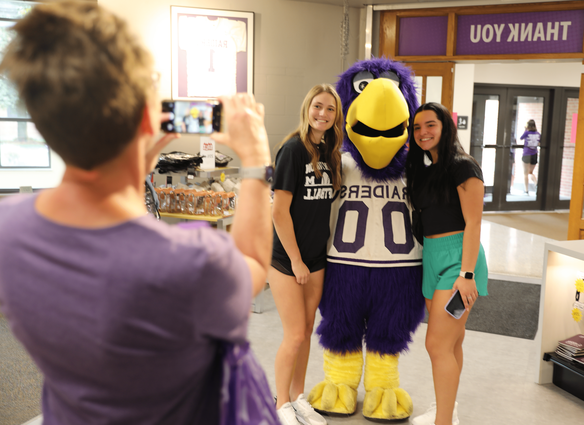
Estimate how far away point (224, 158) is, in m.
4.176
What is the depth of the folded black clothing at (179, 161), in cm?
386.5
